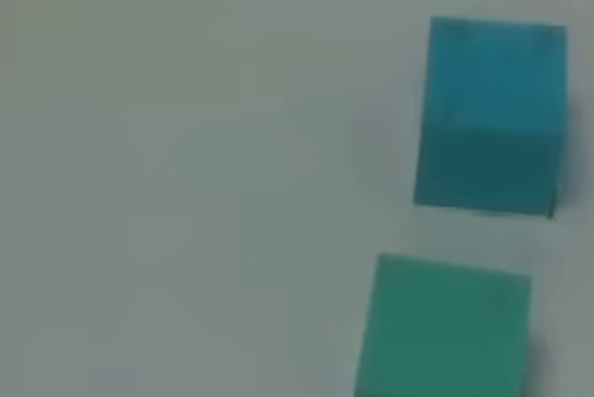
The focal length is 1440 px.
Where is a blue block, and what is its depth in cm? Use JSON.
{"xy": [495, 77], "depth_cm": 41.2}
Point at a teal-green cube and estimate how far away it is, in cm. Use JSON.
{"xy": [447, 326], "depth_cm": 36.5}
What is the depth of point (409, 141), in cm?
45.0
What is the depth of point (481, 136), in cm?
40.5
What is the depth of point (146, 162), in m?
0.447
